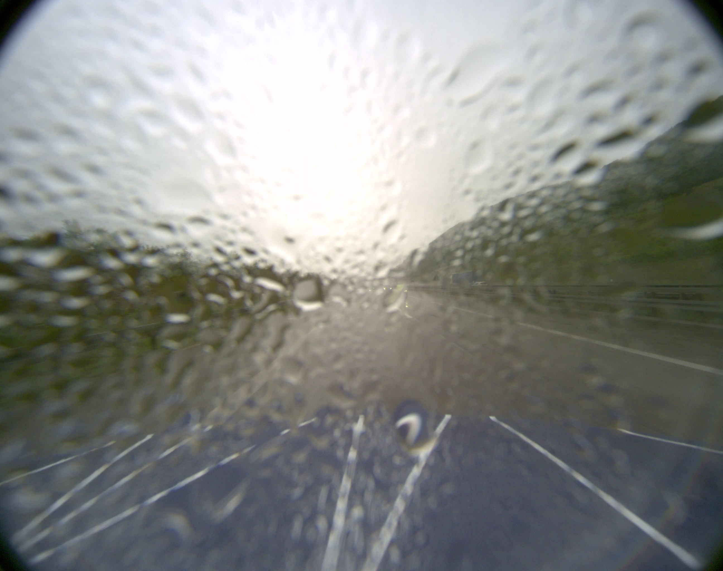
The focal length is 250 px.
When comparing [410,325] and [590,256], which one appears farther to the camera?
[590,256]

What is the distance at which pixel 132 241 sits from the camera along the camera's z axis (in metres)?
14.8

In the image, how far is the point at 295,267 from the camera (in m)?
45.3

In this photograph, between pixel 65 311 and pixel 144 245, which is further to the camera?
pixel 144 245

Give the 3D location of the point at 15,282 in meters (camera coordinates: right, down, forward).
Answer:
(-12.26, -0.21, 8.95)

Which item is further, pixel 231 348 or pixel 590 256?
pixel 590 256

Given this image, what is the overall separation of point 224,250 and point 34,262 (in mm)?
16349

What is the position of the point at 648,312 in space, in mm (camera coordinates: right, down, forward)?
(11502, 975, 10220)

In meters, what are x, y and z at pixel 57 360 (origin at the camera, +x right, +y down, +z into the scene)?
(-5.26, 1.24, 4.37)

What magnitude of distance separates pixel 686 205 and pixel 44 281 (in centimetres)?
7833

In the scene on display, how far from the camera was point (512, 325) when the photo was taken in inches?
385

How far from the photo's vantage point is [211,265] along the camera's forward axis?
895 inches

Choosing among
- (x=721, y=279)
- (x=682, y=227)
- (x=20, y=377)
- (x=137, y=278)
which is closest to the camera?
(x=20, y=377)

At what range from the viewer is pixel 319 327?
10455mm

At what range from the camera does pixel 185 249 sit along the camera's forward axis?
18.6 meters

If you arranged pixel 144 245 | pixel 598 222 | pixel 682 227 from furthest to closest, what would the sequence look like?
pixel 598 222 > pixel 682 227 > pixel 144 245

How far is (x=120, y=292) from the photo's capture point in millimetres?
11737

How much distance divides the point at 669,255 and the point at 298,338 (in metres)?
45.9

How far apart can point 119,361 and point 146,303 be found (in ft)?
22.7

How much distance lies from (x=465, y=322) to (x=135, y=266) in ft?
59.2

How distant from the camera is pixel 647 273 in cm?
3106

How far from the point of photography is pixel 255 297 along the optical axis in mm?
22429

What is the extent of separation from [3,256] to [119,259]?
398 cm
